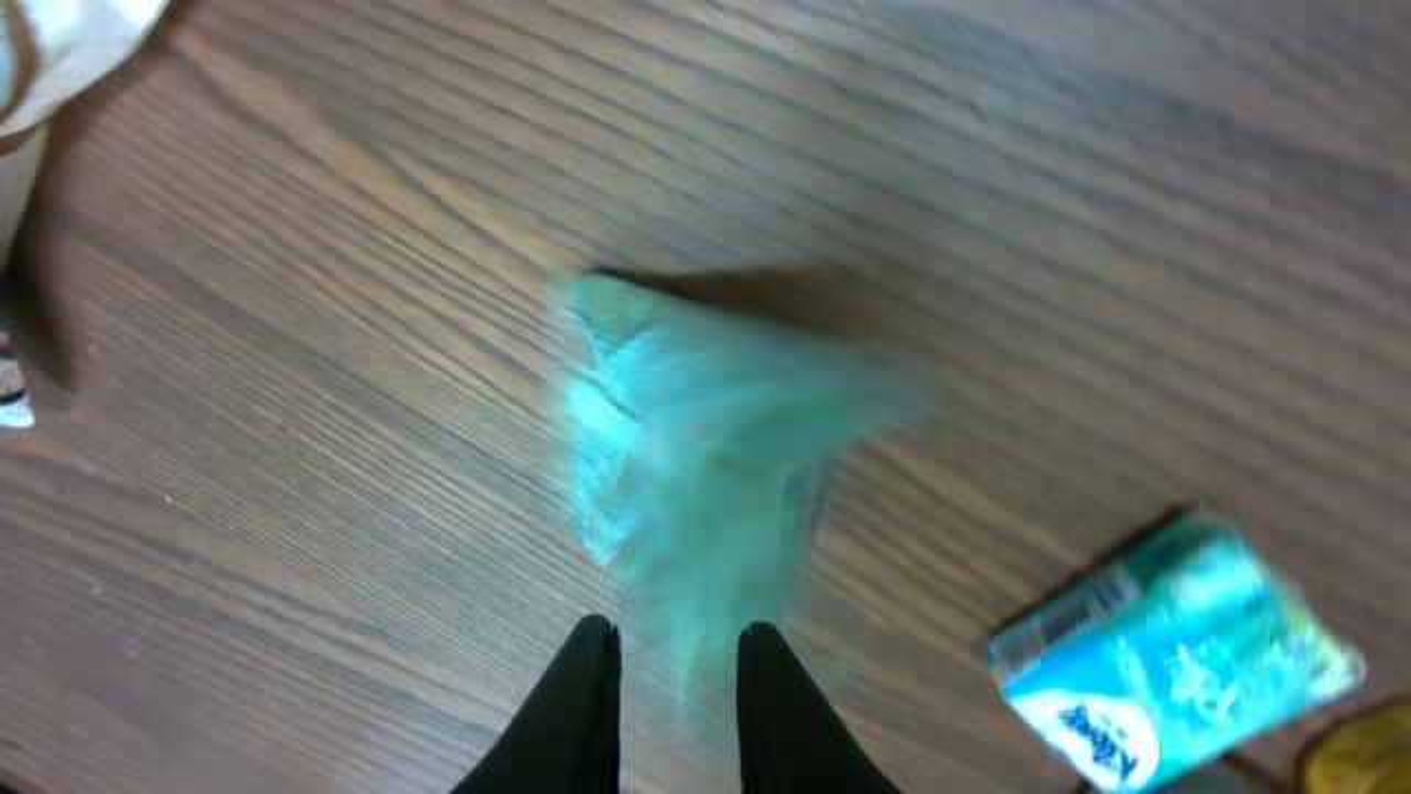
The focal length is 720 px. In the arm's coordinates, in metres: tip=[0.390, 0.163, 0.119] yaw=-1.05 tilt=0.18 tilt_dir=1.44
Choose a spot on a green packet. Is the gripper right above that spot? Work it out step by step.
Green packet: at (1178, 653)
Where the gripper would land: (763, 384)
Error right in the image ~ 0.113 m
Error up in the image ~ -0.060 m
Image right, in the arm's axes = (cos(yaw), sin(yaw)) = (cos(-1.05), sin(-1.05)) = (0.498, -0.867)
Image up, in the arm's axes = (-sin(yaw), cos(yaw)) = (0.867, 0.498)
Move = error right * image right + error up * image up = 0.113 * (0.498, -0.867) + (-0.060) * (0.867, 0.498) = (0.004, -0.128) m
Goal = tip + move = (0.390, 0.163) + (0.004, -0.128) = (0.394, 0.035) m
Length of the move = sqrt(0.004**2 + (-0.128)**2) = 0.128 m
Lined up (within 0.02 m)? 0.128 >= 0.02, so no
